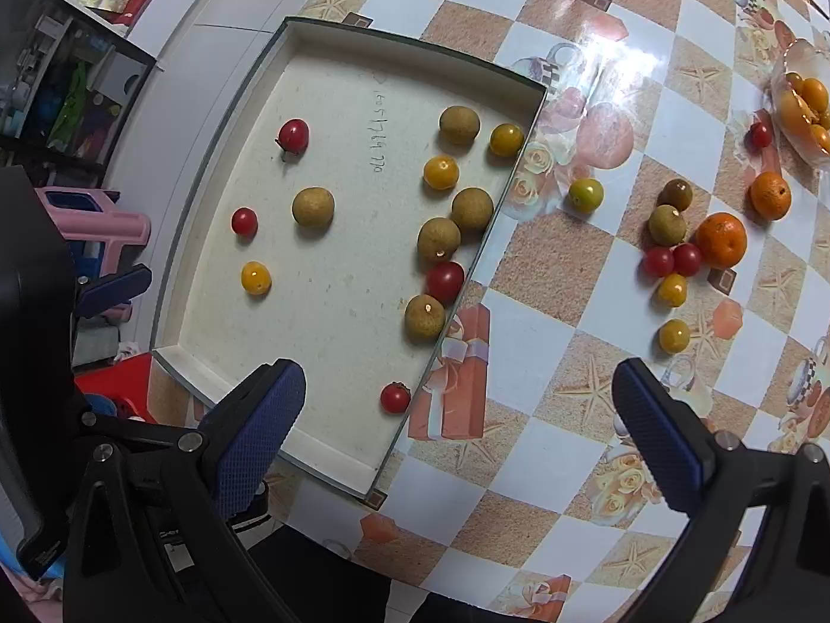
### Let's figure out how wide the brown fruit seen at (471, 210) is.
about 2.5 cm

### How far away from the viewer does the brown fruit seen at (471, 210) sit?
about 21.1 cm

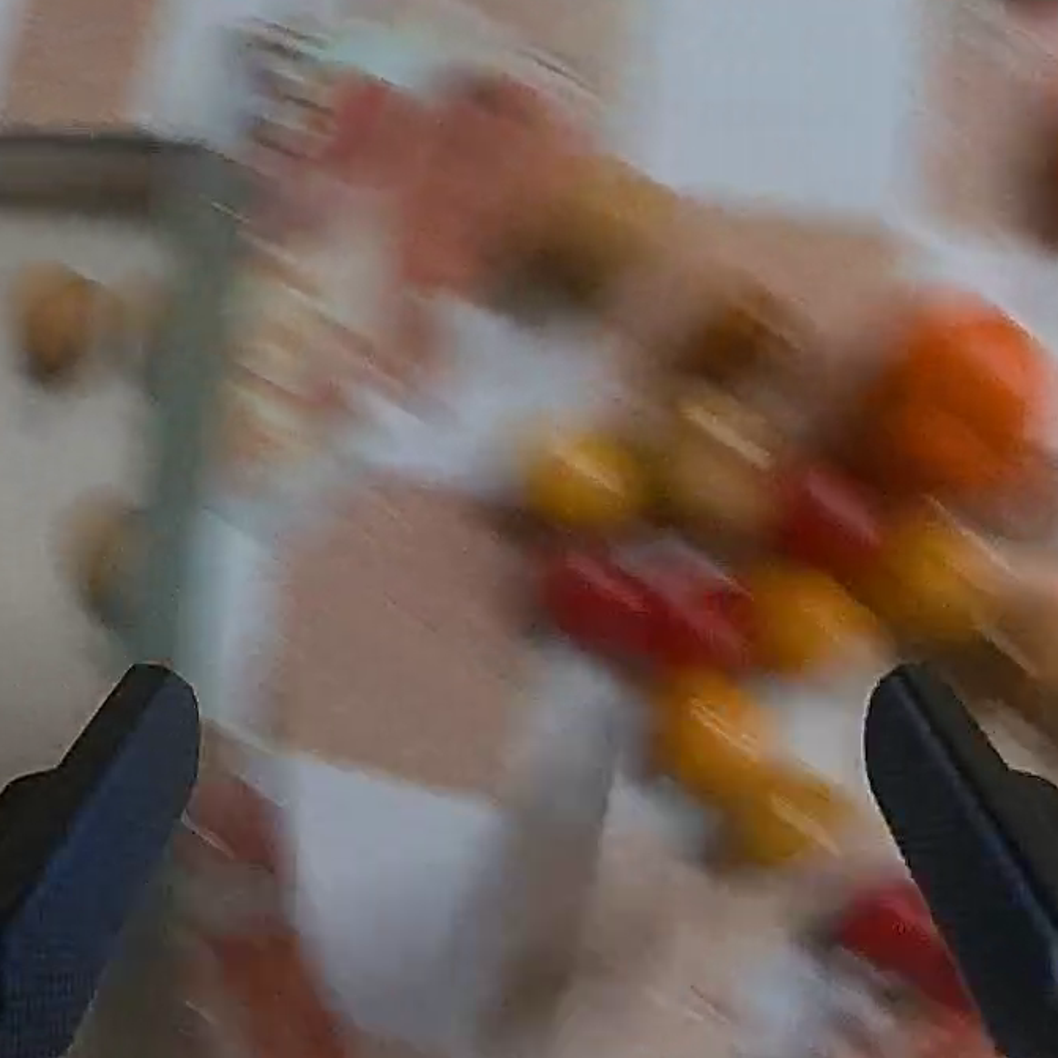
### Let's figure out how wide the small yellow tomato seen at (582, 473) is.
about 2.2 cm

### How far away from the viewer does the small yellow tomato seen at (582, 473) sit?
about 17.5 cm

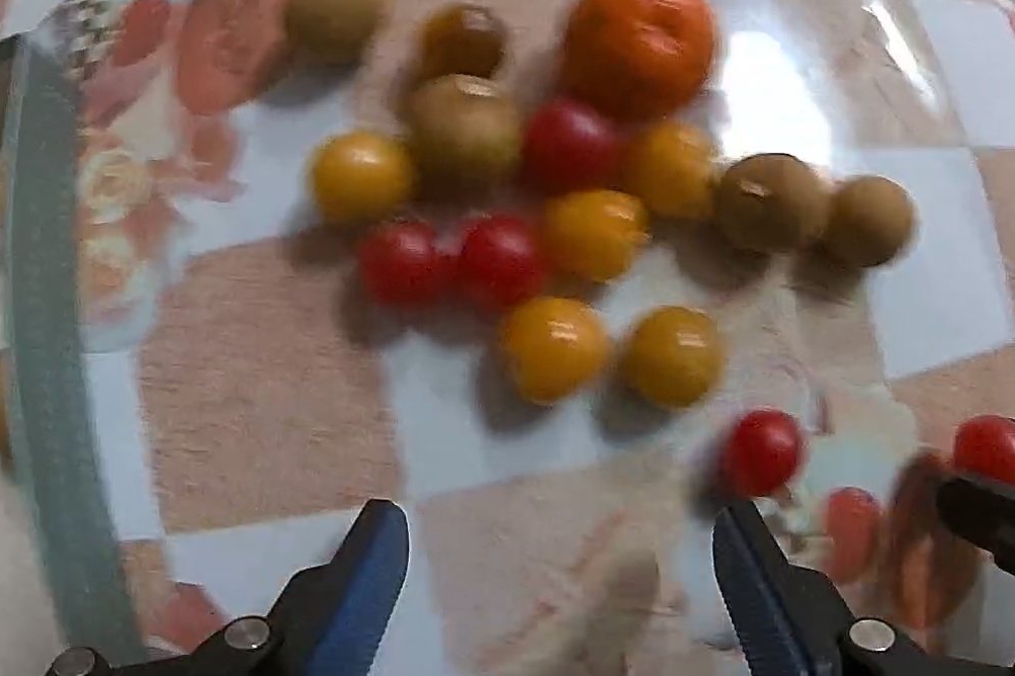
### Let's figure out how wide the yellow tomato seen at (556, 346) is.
about 2.0 cm

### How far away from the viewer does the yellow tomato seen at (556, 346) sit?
about 12.0 cm

